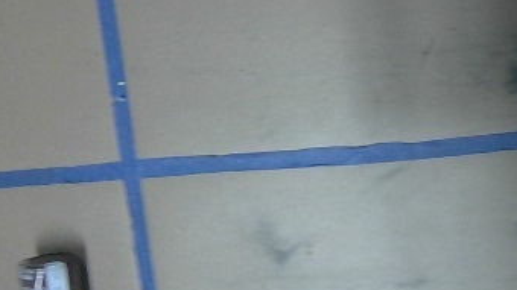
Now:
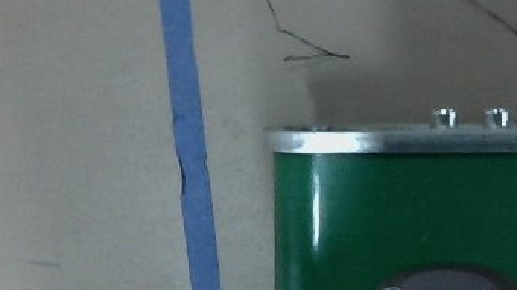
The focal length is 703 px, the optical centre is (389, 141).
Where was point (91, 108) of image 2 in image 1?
out of view
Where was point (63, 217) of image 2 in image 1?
out of view
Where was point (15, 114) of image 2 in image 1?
out of view
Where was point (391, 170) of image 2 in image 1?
out of view
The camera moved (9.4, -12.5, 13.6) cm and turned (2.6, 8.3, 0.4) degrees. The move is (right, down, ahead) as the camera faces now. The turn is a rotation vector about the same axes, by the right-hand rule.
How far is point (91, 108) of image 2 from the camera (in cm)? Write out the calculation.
Same point in image 1: out of view, so can't triangulate
Estimated depth ≈ 23.8 cm
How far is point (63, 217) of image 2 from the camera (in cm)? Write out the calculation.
Same point in image 1: out of view, so can't triangulate
Estimated depth ≈ 24.0 cm
